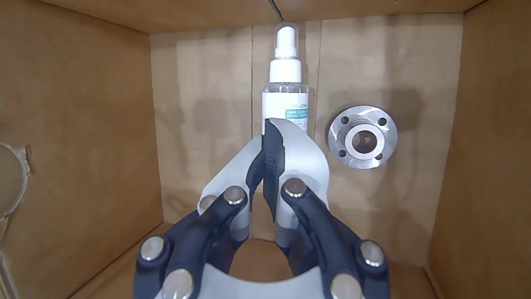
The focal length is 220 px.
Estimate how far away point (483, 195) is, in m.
0.132
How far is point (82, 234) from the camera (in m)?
0.173
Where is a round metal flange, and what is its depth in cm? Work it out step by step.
Location: (362, 133)
Opposite edges: (328, 131), (396, 142)
Size in pixels = sqrt((396 - 328)^2 + (142 - 131)^2) = 69 px
Physical size ≈ 5.8 cm
Depth = focal length * physical size / size in pixels = 220 * 5.8 / 69 = 18.5 cm
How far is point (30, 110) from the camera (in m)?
0.137
